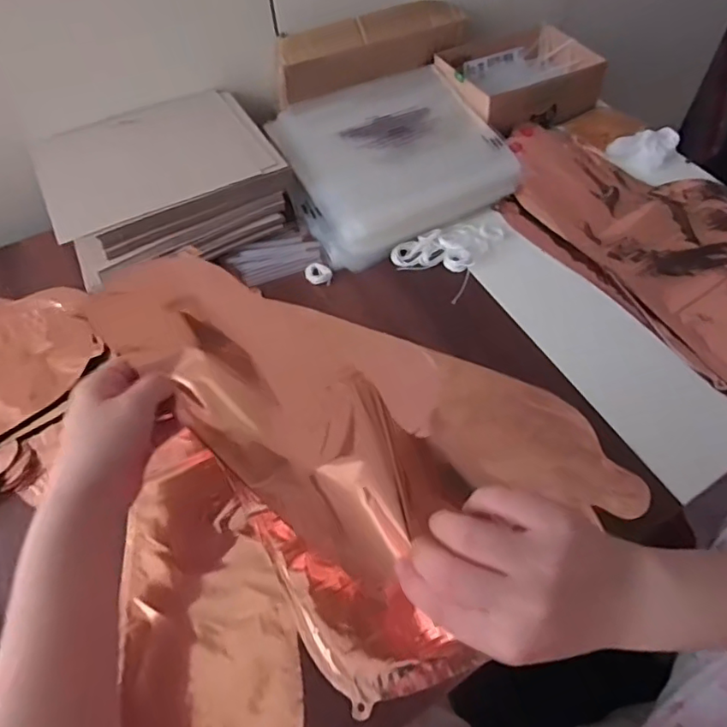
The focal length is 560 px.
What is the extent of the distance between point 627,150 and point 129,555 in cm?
65.0

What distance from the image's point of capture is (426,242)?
0.576 m

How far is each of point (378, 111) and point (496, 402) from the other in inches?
14.67

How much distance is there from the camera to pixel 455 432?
477 mm

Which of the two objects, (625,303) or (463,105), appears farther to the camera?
(463,105)

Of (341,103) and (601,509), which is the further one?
(341,103)

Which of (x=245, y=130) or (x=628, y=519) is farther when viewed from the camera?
(x=245, y=130)

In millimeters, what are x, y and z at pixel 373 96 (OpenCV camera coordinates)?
(13, -323, 640)

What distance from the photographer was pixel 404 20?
62.0 centimetres

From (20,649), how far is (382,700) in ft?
0.696

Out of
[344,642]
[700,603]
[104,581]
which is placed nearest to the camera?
[700,603]

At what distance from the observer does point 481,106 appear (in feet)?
2.015

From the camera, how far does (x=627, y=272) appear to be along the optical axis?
1.804ft

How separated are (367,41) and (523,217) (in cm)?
27.4

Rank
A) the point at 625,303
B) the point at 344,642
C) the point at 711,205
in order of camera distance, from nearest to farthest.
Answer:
the point at 344,642 < the point at 625,303 < the point at 711,205

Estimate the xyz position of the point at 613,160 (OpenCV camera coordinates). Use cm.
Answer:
(30.3, -24.7, 62.9)

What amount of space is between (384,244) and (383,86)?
0.223 meters

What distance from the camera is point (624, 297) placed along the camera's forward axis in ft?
1.767

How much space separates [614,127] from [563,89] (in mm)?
90

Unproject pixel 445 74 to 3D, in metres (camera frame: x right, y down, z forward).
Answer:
(0.103, -0.361, 0.652)

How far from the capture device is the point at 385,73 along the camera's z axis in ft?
2.129

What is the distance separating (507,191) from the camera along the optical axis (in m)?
0.609

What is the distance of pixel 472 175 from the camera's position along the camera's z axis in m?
0.595
